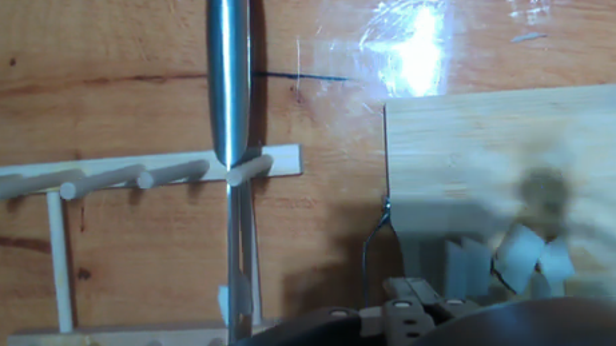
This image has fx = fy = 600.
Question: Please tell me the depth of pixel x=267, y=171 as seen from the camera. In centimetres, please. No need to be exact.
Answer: Pixel x=267, y=171 sits about 39 centimetres away.

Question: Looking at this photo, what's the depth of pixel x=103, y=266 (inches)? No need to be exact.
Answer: About 17 inches from the camera.

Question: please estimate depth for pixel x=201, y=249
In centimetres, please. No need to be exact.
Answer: It's about 42 centimetres away.

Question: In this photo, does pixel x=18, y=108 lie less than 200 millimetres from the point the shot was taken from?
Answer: No

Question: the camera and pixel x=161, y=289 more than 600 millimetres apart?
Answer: No

